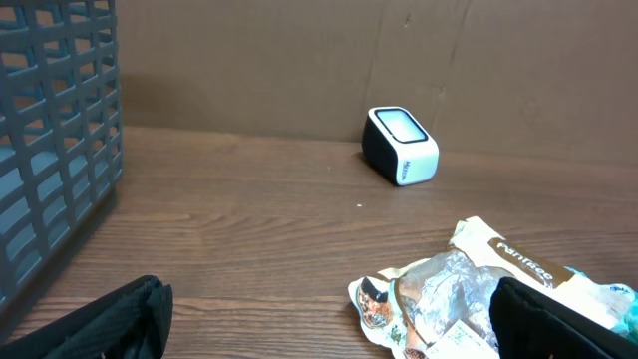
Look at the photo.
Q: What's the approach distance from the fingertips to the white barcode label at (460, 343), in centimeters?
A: Roughly 9.7 cm.
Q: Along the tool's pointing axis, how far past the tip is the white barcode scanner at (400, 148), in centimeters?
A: Close to 39.3 cm.
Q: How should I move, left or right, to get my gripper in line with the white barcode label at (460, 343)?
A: Going by the photo, right.
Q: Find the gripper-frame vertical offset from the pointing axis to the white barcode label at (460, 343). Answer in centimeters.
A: Move 15.0 cm down.
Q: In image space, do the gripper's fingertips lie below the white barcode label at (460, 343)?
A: No.
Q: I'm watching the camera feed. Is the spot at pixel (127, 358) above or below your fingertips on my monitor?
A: In the photo, the spot at pixel (127, 358) is below the fingertips.
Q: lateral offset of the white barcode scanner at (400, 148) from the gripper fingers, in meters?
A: Looks like 0.121 m right.
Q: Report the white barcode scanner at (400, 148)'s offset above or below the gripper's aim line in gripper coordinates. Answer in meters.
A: Shift 0.099 m down.
